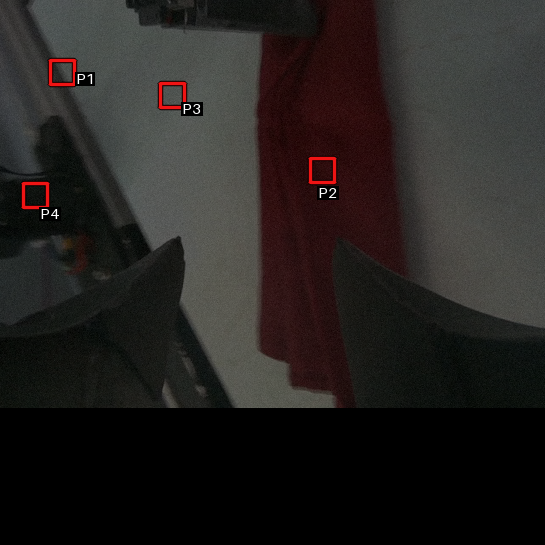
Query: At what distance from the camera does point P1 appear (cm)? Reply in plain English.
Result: I'd say 38.9cm.
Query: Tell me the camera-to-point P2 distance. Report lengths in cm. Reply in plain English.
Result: The depth is 23.5cm.
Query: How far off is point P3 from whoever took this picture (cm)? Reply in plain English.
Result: Around 30.7cm.
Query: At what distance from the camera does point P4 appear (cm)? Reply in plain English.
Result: I'd say 33.7cm.
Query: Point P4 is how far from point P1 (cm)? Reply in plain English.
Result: About 14.5cm, straight-line.
